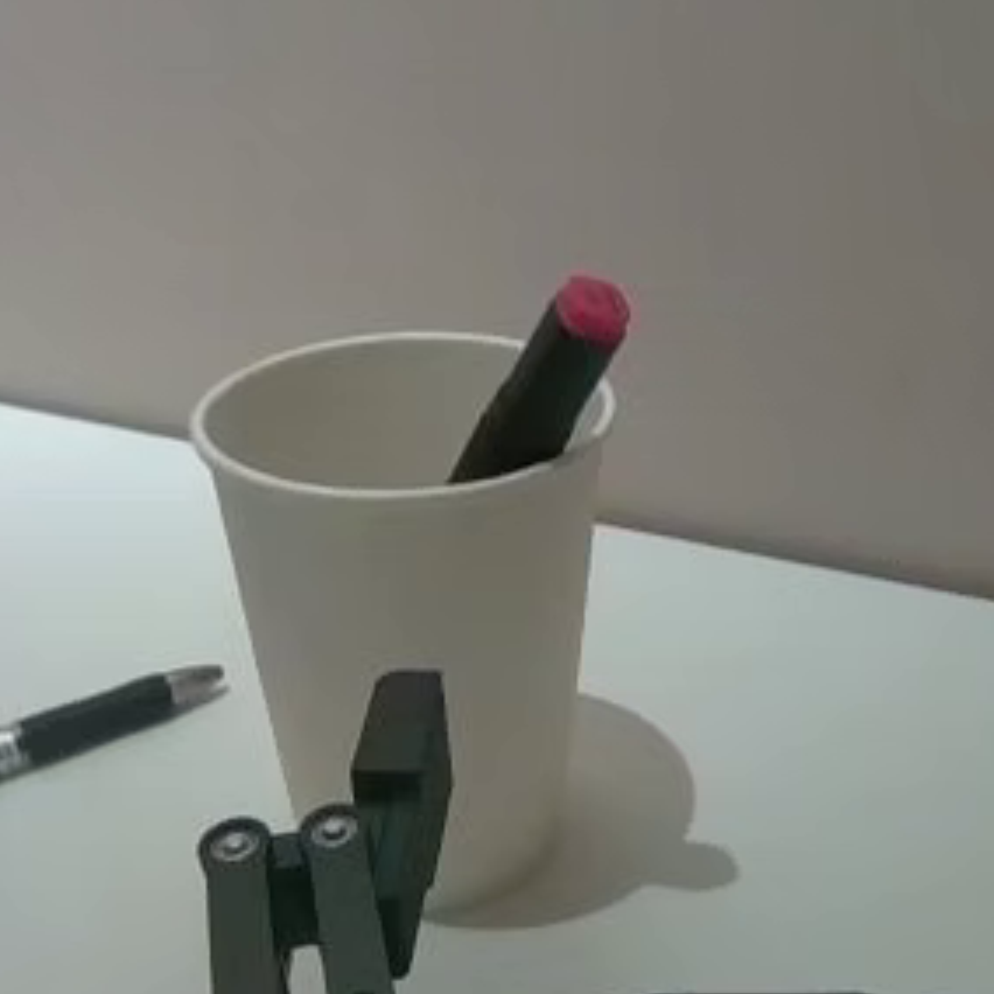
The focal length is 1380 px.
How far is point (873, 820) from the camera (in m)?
0.343
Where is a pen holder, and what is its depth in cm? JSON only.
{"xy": [397, 603], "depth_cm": 26.8}
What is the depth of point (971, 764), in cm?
36.4
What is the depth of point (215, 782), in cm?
35.2
